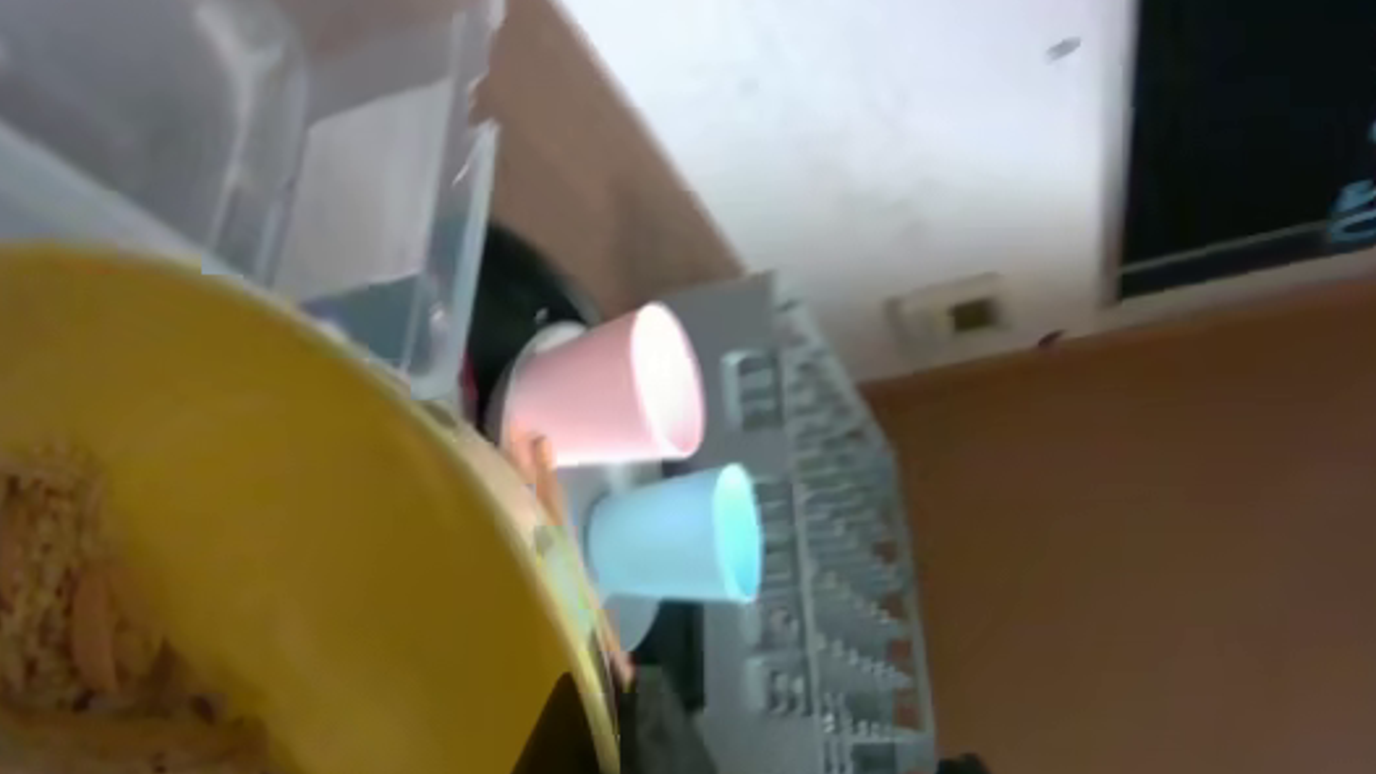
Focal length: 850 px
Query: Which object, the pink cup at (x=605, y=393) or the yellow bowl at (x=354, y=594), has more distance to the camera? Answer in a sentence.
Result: Of the pink cup at (x=605, y=393) and the yellow bowl at (x=354, y=594), the camera is farther from the pink cup.
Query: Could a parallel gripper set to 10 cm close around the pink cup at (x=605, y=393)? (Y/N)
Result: Y
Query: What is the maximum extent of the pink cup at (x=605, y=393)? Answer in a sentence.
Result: The physical length of the pink cup at (x=605, y=393) comes to roughly 10.0 cm.
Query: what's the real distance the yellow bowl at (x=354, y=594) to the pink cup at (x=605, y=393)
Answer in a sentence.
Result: Going straight from the yellow bowl at (x=354, y=594) to the pink cup at (x=605, y=393) covers 28.1 cm.
